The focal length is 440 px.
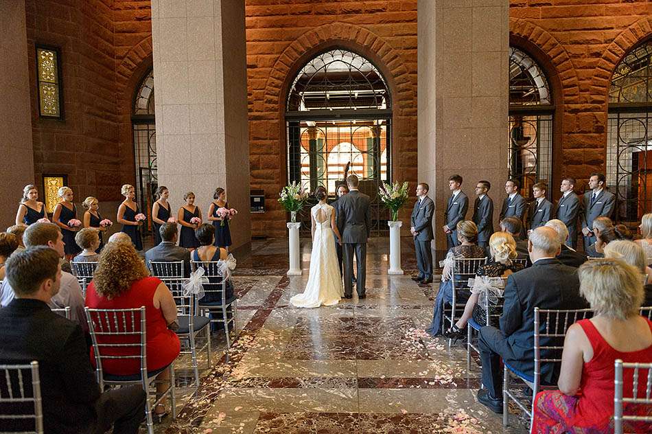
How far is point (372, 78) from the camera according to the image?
12.3 meters

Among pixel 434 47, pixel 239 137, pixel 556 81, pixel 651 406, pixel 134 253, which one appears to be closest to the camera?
pixel 651 406

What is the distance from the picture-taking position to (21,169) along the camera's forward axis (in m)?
8.80

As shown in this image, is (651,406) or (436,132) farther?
(436,132)

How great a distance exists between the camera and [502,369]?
10.3ft

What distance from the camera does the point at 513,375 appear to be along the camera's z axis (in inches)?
140

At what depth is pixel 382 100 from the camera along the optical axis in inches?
486

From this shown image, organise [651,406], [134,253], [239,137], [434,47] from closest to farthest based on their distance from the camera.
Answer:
[651,406] < [134,253] < [434,47] < [239,137]

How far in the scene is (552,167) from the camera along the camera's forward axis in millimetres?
11727

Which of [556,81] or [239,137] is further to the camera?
[556,81]

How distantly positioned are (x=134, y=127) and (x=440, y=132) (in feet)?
29.3

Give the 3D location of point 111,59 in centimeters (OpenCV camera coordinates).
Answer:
(-590, -433, 1213)

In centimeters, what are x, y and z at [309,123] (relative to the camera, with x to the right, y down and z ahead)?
(-47, -264, 1245)

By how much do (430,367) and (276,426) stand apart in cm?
148

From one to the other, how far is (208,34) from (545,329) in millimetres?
7768

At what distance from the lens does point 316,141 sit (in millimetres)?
12375

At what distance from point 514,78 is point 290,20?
247 inches

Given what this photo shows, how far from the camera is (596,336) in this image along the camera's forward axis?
184 cm

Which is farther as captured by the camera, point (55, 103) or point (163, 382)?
point (55, 103)

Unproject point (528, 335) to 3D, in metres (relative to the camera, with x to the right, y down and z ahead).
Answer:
(1.17, 0.68, 2.55)

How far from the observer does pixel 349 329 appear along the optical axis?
471 cm

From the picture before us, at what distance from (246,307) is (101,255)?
3159mm

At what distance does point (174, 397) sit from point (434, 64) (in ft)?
22.2
